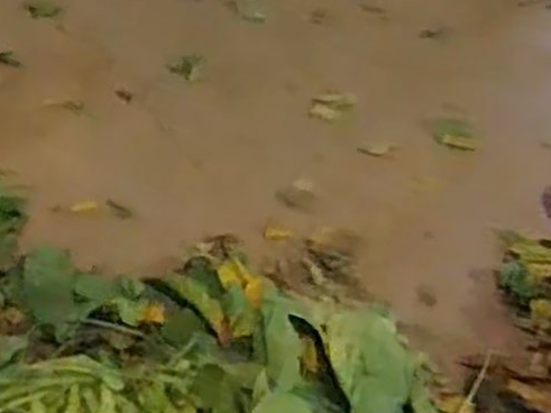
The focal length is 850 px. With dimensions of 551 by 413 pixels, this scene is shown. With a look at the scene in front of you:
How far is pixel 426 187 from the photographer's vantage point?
133.1 cm

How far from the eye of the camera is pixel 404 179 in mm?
1337

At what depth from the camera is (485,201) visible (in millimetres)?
1326

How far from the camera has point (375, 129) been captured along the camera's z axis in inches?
54.84

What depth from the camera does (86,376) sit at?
2.377 ft

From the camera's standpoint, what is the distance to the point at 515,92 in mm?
1598

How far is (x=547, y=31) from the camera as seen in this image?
5.831 ft

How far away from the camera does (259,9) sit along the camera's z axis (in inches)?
62.26

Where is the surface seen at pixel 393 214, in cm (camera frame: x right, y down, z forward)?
(15.5, 0.7, 127.3)

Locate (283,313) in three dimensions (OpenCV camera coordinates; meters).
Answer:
(0.002, 0.104, 0.894)

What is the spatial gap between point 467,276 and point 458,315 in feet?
0.292

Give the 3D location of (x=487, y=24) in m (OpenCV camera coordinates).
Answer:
(0.399, -0.362, 1.759)

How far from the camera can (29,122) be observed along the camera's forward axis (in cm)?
123.0

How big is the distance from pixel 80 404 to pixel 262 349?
0.747 ft
